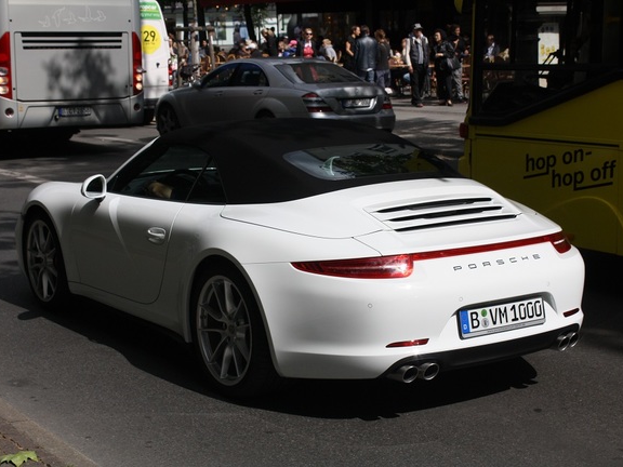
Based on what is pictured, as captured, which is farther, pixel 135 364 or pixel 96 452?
pixel 135 364

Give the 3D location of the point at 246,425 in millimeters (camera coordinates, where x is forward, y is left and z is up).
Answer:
(5353, 315, -923)

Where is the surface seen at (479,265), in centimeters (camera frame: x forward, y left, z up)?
(526, -79, -15)

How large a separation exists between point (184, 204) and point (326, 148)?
0.84 metres

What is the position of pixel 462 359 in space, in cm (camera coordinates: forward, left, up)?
(518, -70, -59)

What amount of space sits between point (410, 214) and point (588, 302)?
2887 mm

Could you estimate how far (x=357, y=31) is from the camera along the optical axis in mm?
28509

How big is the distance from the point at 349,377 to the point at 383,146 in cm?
172

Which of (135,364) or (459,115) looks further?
(459,115)

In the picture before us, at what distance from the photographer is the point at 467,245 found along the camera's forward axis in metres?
5.29

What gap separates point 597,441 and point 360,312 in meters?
1.23

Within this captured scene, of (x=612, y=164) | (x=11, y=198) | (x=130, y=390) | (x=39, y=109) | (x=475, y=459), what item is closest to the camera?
(x=475, y=459)

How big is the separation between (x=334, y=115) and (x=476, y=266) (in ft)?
42.4

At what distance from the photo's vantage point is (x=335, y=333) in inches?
201

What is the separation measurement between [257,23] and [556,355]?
2716 inches

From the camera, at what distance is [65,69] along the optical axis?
18114 millimetres

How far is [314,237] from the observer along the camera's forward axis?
209 inches

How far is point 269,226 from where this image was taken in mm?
5483

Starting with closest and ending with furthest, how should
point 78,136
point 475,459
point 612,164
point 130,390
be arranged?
point 475,459 → point 130,390 → point 612,164 → point 78,136

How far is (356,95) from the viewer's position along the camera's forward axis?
18380 mm

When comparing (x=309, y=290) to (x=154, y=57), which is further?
(x=154, y=57)

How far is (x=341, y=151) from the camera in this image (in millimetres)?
6185

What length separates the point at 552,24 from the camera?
833cm
